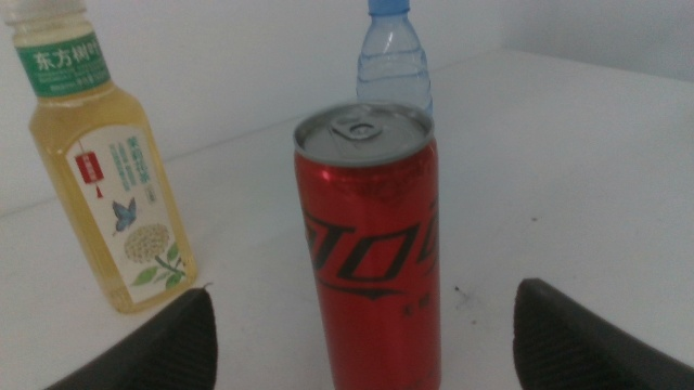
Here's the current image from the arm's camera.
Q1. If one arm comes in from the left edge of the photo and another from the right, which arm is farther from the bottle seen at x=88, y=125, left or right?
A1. Right

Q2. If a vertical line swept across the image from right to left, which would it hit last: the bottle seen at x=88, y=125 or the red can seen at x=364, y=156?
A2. The bottle

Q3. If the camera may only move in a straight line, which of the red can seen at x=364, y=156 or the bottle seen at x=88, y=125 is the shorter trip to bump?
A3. The red can

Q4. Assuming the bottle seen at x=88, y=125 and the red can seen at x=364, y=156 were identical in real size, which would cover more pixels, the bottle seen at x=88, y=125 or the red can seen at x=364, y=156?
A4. The red can

